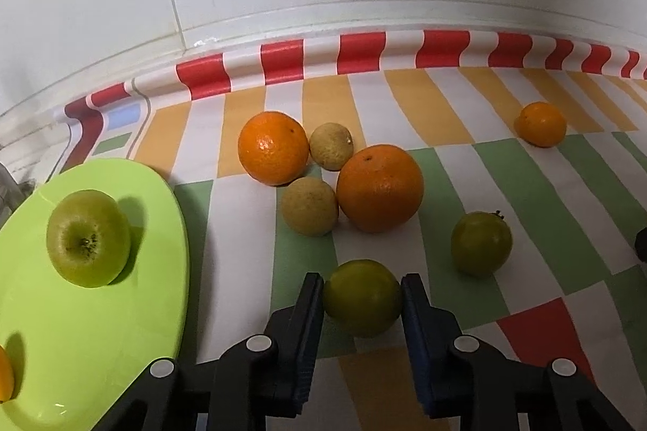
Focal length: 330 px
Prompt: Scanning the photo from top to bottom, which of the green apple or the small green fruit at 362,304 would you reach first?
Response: the green apple

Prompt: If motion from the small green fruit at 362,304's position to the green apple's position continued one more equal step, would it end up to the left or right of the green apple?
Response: left

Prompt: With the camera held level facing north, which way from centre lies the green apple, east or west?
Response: west

